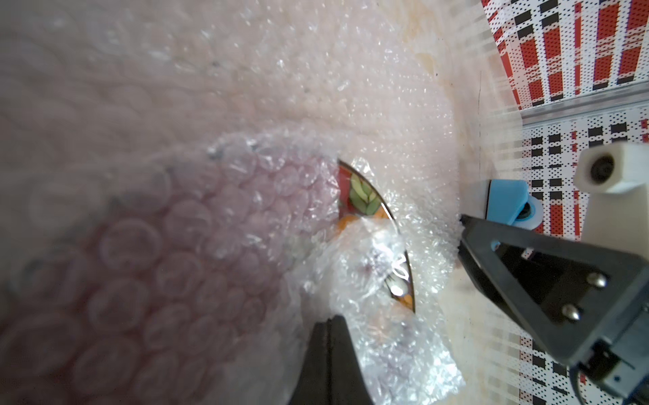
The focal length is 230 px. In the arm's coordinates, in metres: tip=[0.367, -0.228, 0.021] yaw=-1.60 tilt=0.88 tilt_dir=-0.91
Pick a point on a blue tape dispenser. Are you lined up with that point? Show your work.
Blue tape dispenser: pixel (509, 200)
Spot straight below the gripper: (309, 319)
Gap right in the image ~ 0.330 m
Gap up in the image ~ 0.059 m
Image right, in the arm's axes = (cos(yaw), sin(yaw)) = (cos(-1.60), sin(-1.60)) = (-0.029, -1.000)
Image up, in the arm's axes = (-sin(yaw), cos(yaw)) = (1.000, -0.029)
Move = gap right * image right + gap up * image up = 0.330 * (-0.029, -1.000) + 0.059 * (1.000, -0.029) = (0.049, -0.332) m
Target = tip + move = (0.367, -0.228) + (0.049, -0.332) = (0.416, -0.560) m
Distance to move = sqrt(0.049**2 + (-0.332)**2) = 0.336 m
Lined up (within 0.02 m)? 0.336 >= 0.02, so no
